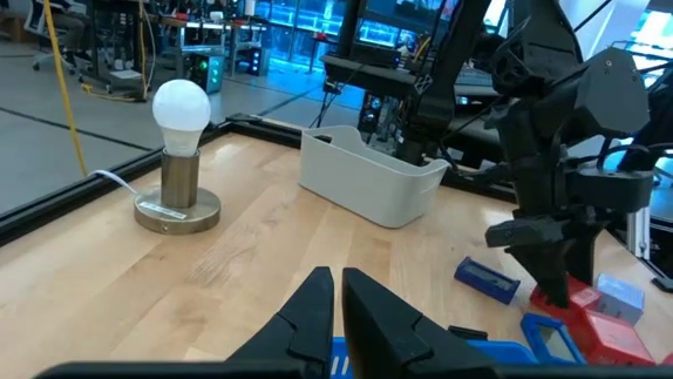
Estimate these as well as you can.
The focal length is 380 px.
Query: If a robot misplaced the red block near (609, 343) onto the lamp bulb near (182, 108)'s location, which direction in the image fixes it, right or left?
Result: right
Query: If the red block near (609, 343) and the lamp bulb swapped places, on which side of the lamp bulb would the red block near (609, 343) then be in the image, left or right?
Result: left
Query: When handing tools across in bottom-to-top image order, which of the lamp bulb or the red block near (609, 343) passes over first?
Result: the red block
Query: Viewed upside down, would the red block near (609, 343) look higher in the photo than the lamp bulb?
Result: yes
